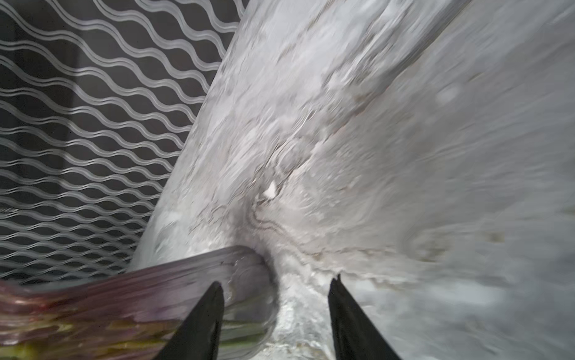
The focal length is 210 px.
Distance of pixel 306,157 from the lens (centimeters)? Roughly is fine.
22 centimeters.
Find which of pixel 144,18 and pixel 505,100 lies farther from the camera.
Pixel 144,18.
Compared with pixel 180,51, is pixel 191,306 closer to the camera? Reply YES or NO.
YES.
Who's closer to the camera, pixel 67,243 or pixel 348,177?
Pixel 348,177.
If you measured straight from pixel 505,100 to pixel 306,157 with a ruler, what would you get (centimeters)? Roughly is fine.
14 centimeters.
Could you tell me how far apart pixel 67,243 and pixel 191,306 really are (centimeters)? Roughly is fine.
74 centimeters.
